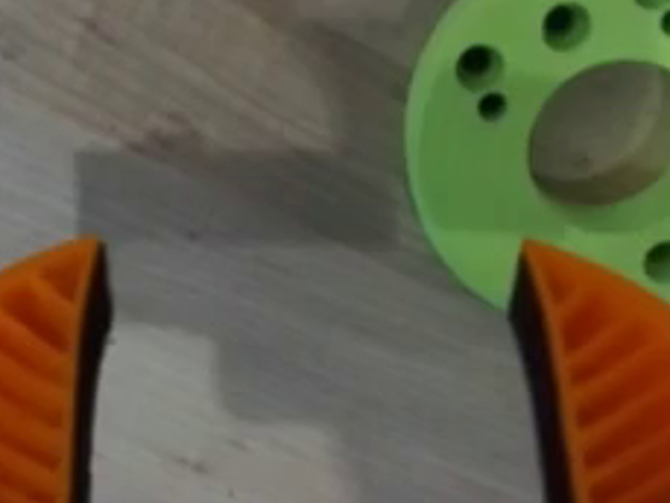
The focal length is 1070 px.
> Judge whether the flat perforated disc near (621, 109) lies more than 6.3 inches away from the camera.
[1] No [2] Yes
[2] Yes
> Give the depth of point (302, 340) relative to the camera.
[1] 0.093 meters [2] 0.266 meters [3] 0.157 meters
[2] 0.266 meters
